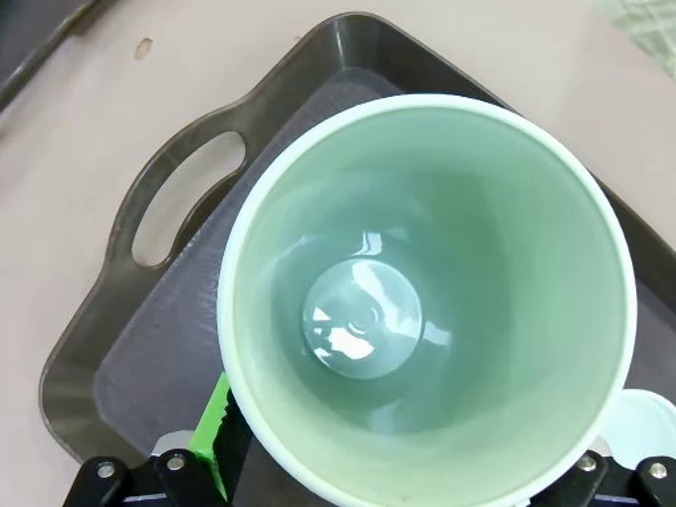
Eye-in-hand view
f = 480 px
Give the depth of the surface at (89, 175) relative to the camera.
0.255 meters
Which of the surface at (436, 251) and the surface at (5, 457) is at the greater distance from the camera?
the surface at (5, 457)
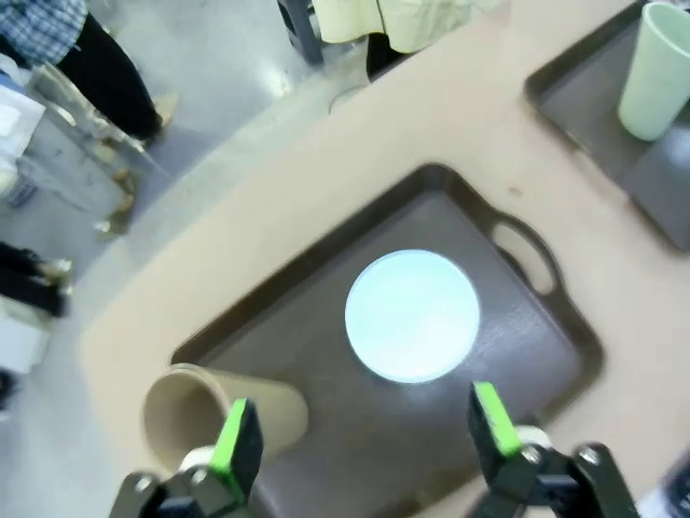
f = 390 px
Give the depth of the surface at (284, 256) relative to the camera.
0.434 meters
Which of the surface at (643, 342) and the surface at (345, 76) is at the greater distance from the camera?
the surface at (345, 76)
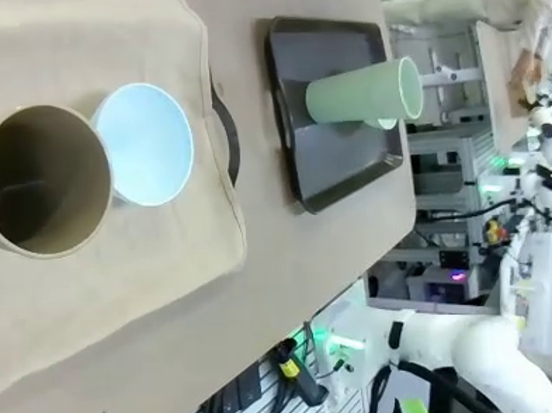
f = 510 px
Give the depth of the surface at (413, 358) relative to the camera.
0.978 meters
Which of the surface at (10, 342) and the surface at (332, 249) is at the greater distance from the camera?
the surface at (332, 249)
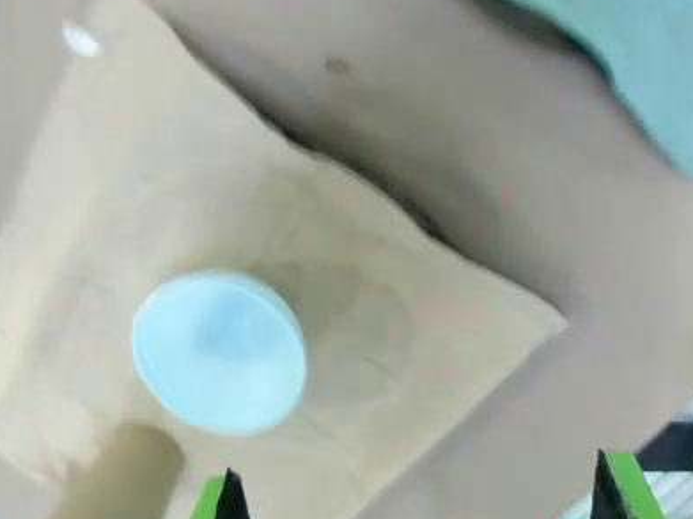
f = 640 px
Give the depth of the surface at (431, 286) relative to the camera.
0.407 meters
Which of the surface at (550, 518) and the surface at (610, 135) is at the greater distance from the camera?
the surface at (550, 518)
